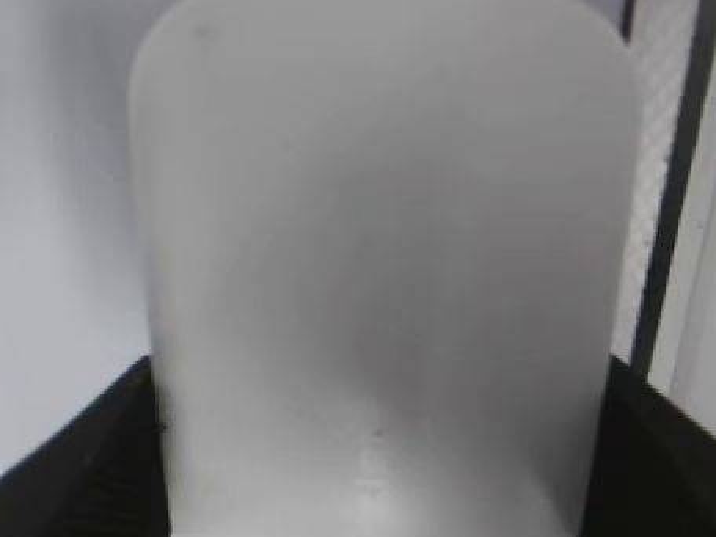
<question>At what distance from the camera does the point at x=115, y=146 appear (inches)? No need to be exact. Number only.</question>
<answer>4</answer>
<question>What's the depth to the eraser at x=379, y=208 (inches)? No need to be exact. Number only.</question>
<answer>3</answer>
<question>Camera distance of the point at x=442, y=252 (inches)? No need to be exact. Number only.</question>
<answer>4</answer>
